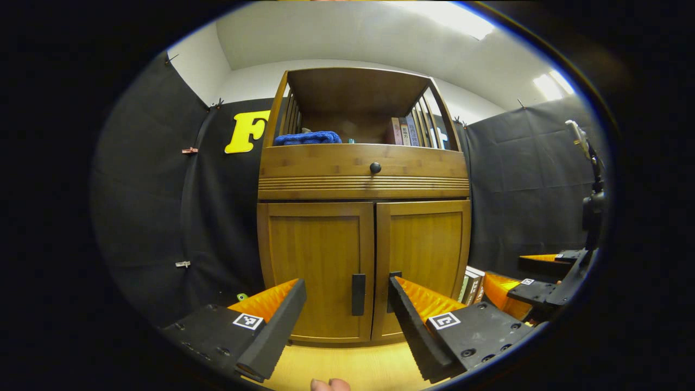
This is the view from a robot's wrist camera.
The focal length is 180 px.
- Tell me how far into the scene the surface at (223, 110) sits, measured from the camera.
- Approximately 791 millimeters
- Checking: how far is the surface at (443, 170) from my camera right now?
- Approximately 410 millimeters
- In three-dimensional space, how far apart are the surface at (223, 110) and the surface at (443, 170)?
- Approximately 1281 millimeters
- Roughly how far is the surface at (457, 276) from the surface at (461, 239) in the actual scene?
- Approximately 132 millimeters
